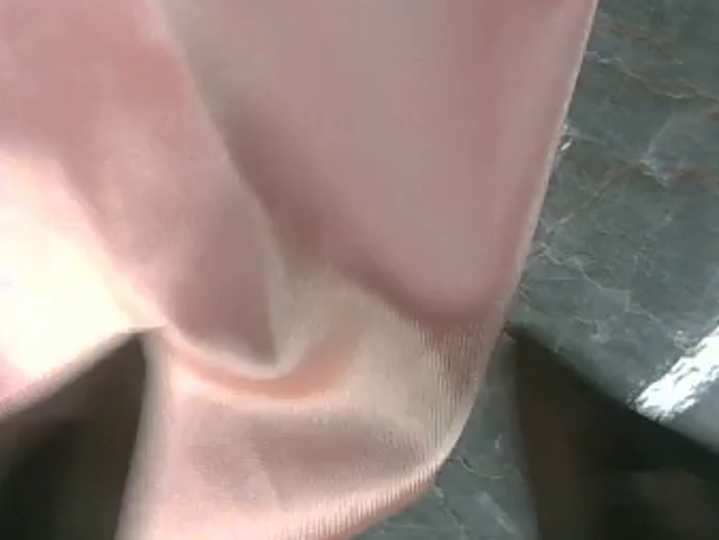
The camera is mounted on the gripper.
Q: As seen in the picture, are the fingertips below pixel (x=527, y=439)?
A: no
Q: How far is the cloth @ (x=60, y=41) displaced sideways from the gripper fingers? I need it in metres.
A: left by 0.065 metres
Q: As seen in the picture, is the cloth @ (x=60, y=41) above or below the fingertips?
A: above
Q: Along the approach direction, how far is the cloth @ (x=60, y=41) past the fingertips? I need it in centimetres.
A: 8.7 centimetres
